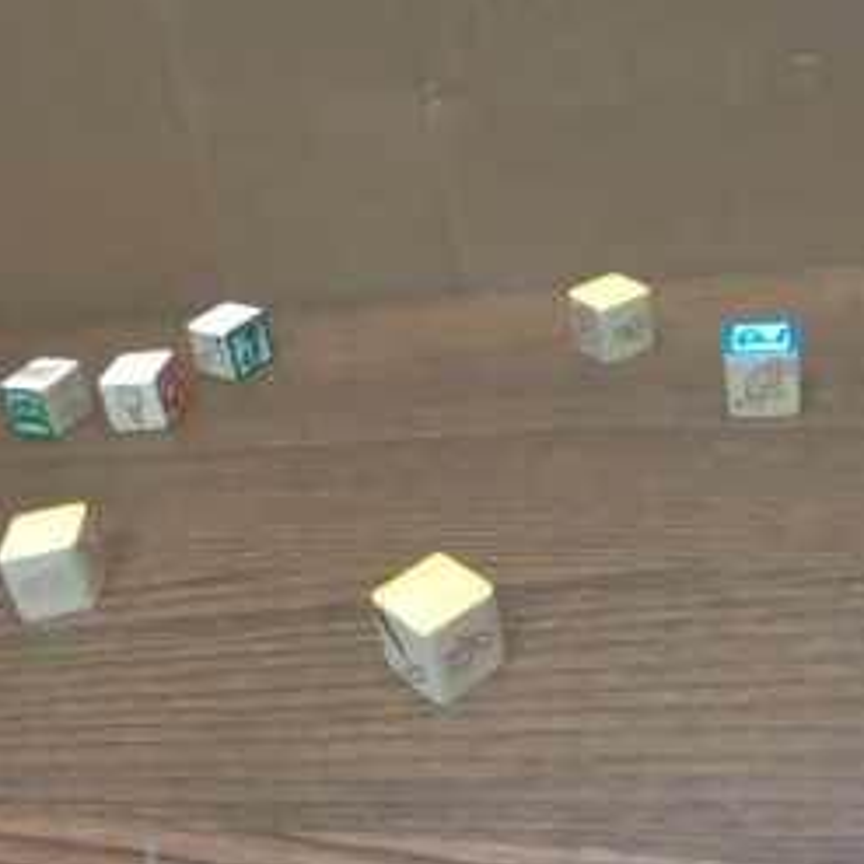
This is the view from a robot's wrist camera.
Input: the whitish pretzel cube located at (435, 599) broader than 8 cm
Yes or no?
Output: No.
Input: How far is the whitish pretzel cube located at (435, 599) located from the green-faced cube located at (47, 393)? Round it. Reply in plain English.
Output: Best guess: 29 cm.
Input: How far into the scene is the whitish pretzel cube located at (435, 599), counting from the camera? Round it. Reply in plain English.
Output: Looks like 36 cm.
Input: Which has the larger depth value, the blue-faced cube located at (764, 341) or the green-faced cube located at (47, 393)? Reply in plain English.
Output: That would be the green-faced cube.
